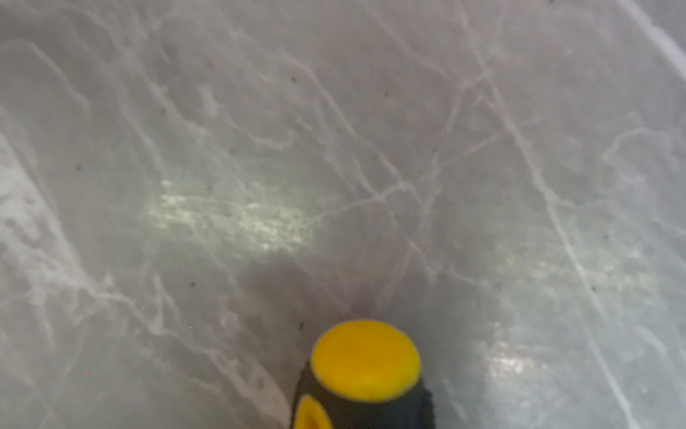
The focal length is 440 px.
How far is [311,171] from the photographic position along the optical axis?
0.08 metres

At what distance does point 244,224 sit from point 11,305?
0.05 meters

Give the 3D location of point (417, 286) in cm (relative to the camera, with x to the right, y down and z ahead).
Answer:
(1.5, 1.3, 8.7)

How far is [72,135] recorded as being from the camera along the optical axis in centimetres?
8.4

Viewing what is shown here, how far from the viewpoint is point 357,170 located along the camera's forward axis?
82 millimetres

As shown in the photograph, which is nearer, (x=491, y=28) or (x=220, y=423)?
(x=491, y=28)

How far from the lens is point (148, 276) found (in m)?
0.09

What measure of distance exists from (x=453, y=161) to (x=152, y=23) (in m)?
0.06

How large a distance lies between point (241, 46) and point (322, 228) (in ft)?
0.11

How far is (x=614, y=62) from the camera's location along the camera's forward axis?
0.247 feet

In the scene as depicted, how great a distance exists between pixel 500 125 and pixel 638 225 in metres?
0.03

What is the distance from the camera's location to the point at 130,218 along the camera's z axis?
87mm

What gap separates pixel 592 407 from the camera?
91mm

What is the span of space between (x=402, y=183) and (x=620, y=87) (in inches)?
1.64

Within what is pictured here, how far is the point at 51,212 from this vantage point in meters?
0.09

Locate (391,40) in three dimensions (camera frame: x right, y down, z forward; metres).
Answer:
(0.009, -0.028, 0.077)

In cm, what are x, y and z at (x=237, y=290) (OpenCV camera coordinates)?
(-2.1, 1.4, 8.9)

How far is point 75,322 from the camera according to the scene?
0.305ft

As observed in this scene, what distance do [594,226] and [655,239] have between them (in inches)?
0.48

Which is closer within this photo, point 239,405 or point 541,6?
point 541,6

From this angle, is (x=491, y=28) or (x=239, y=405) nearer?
(x=491, y=28)
